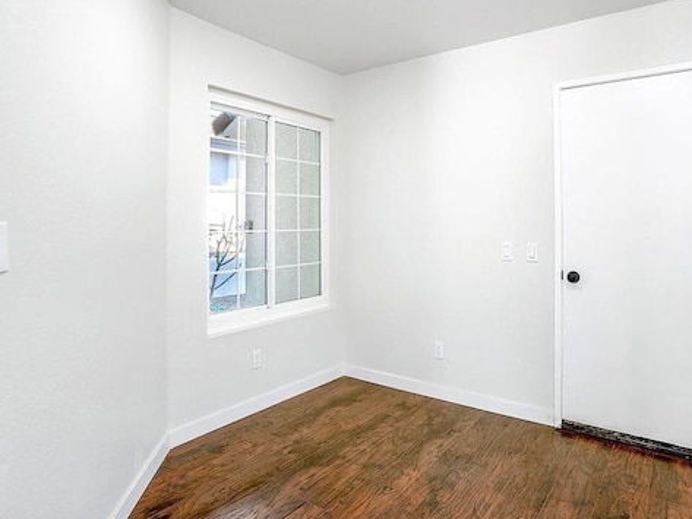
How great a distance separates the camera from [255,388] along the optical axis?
322 cm

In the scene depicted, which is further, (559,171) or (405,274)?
(405,274)

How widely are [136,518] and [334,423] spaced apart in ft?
4.04

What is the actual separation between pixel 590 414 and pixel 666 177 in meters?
1.48

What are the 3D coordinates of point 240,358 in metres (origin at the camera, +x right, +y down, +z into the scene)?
(-0.69, 0.66, 3.12)

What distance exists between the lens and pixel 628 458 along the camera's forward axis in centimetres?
239

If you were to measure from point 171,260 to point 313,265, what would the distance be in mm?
1339

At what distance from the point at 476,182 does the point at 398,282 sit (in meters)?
1.01

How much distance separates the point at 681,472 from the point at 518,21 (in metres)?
2.71

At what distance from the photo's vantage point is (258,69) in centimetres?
313

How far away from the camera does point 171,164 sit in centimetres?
271

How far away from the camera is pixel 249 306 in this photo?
3346 mm

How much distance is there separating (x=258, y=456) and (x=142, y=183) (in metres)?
1.60

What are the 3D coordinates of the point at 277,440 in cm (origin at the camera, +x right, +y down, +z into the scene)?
(-40, 109, 280)

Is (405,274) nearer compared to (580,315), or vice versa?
(580,315)

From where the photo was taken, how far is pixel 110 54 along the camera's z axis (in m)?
1.93

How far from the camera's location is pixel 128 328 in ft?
7.12

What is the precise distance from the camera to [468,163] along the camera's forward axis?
3118mm

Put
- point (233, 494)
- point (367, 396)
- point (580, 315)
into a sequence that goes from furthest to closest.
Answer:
1. point (367, 396)
2. point (580, 315)
3. point (233, 494)

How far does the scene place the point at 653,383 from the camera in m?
2.44

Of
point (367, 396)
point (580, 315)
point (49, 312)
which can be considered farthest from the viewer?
point (367, 396)

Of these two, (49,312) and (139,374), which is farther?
(139,374)

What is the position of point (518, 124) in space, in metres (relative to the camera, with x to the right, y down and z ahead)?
(1.16, -0.91, 2.87)
